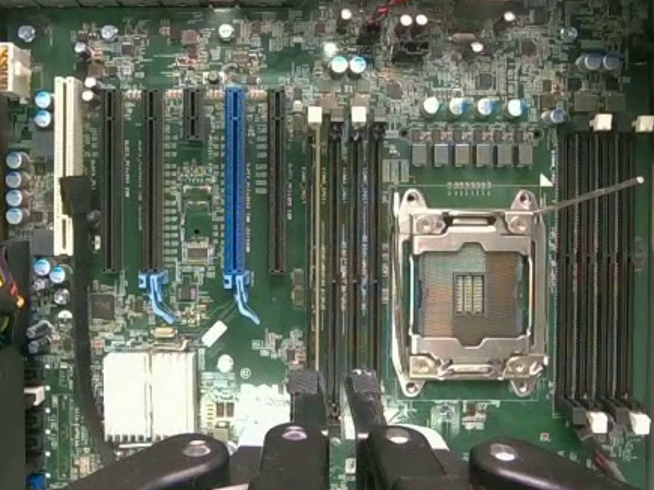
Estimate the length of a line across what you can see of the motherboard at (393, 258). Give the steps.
Real size: about 30.6 cm
Edge pixels: (34, 290), (646, 236)
Size in the image = sqrt((646 - 34)^2 + (290 - 236)^2) = 614 px
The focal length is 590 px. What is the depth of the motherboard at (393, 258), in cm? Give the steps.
Distance = focal length * real size / size in the image = 590 * 30.6 / 614 = 29.4 cm
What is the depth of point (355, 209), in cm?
29.5
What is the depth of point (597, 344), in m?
0.295
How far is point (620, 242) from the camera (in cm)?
29.5
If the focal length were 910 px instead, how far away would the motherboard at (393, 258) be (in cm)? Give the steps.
Distance = focal length * real size / size in the image = 910 * 30.6 / 614 = 45.4 cm
